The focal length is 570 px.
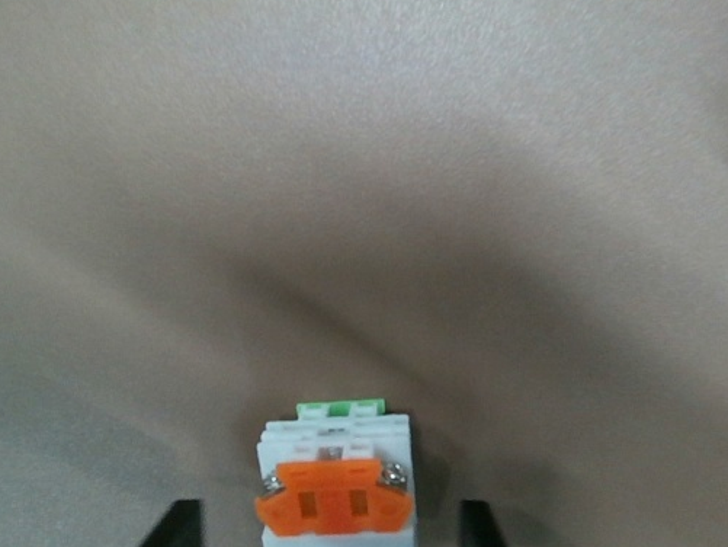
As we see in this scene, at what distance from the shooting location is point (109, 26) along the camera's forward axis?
0.408 feet

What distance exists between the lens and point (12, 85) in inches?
5.08

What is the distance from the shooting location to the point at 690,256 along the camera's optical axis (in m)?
0.130

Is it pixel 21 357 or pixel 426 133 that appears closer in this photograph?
pixel 426 133

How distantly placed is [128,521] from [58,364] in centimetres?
5.2

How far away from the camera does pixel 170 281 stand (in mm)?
140

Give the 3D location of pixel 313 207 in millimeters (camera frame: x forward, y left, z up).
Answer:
(133, 12, 15)

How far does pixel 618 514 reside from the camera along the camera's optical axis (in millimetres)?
151

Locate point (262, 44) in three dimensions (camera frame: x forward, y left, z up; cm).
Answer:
(12.3, 2.2, 4.9)

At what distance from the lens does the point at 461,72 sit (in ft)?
0.402

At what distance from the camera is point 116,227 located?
0.449ft

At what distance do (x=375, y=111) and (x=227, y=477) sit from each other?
10.6 cm

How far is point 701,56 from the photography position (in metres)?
0.119

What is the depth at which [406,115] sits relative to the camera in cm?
12.6

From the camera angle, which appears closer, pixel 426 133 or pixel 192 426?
pixel 426 133

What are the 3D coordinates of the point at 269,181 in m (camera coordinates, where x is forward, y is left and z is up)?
(0.131, 0.022, 0.021)

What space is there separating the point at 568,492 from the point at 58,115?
160mm

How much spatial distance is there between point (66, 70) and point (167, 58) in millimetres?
23

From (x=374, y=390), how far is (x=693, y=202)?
0.286 feet

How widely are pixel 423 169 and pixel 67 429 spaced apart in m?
0.120

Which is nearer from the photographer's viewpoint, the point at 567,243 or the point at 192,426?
the point at 567,243
